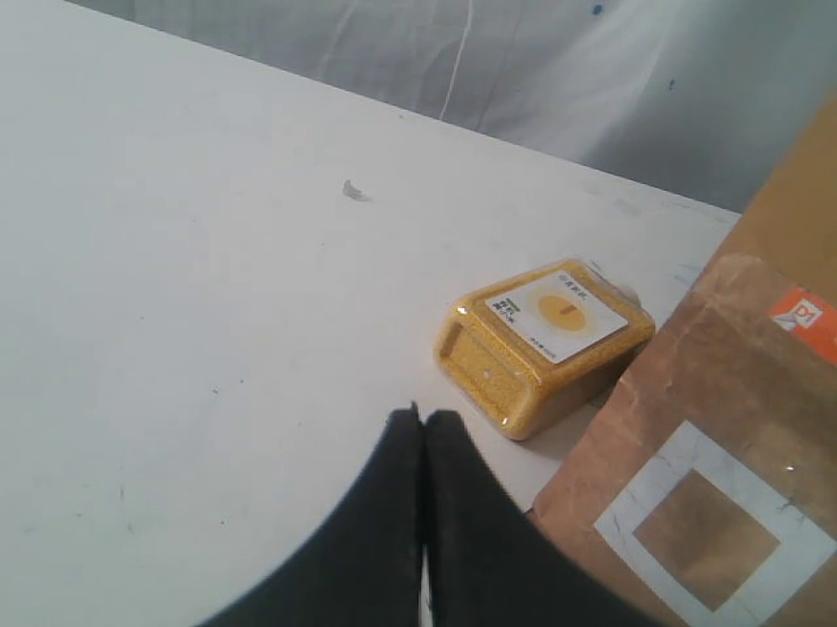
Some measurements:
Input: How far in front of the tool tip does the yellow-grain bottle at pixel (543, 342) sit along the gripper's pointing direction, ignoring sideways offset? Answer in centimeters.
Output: 23.6 centimeters.
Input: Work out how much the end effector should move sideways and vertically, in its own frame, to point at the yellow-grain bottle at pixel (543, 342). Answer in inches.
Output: Right: 2.8 inches and down: 3.6 inches.
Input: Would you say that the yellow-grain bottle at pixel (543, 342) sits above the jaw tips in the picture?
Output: Yes.
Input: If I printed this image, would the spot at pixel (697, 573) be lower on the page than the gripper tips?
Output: Yes.
